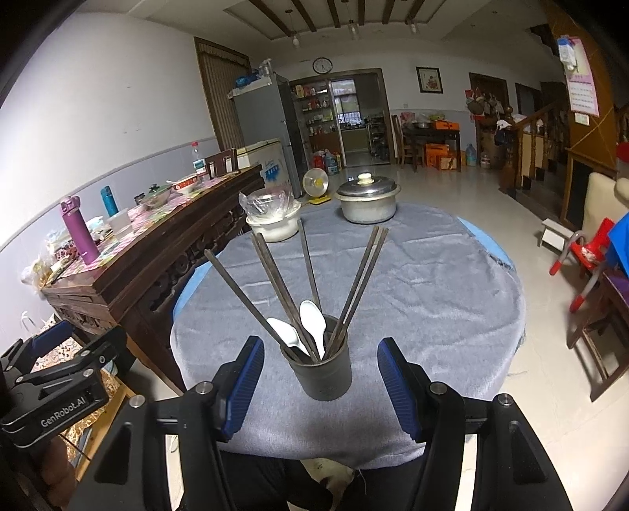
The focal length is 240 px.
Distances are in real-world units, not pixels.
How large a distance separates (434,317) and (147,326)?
640 mm

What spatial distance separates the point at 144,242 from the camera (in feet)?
1.560

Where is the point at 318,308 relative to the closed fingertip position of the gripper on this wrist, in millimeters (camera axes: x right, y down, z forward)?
(-2, 2, 163)

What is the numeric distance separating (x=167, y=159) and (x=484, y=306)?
224.6cm

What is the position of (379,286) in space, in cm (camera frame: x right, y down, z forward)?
(12.3, 2.0, 48.3)

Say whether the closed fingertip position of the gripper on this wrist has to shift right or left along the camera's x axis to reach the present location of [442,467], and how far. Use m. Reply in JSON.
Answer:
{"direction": "right", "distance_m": 0.031}

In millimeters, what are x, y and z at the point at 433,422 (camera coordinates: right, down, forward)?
(37, 47, 61)

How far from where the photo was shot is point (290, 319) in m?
0.296

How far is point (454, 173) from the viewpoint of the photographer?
10.653 ft

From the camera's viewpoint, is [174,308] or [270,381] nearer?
[270,381]

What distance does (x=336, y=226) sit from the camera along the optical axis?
29.89 inches

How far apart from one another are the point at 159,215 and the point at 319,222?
54.3cm

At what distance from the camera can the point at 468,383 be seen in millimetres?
271

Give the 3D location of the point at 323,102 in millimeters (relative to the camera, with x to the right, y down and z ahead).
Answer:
(94, -3442, 3863)

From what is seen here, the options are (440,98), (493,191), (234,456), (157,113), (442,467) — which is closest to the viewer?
(442,467)

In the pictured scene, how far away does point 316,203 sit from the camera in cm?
283.4

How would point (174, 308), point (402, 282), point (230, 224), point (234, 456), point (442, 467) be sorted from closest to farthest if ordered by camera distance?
point (442, 467)
point (234, 456)
point (402, 282)
point (174, 308)
point (230, 224)

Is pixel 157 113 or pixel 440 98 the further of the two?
pixel 440 98

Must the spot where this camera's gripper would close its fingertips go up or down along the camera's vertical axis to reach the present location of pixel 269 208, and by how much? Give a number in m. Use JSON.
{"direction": "up", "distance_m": 0.236}

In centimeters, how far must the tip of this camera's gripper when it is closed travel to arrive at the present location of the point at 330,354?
16.3

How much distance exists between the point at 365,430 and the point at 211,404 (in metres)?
0.262

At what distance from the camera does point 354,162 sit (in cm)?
462.2

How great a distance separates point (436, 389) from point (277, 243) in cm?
70.0

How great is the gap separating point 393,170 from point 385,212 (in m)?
3.685

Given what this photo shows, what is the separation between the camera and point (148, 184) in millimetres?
1400

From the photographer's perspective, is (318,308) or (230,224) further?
(230,224)

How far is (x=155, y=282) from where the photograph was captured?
526 millimetres
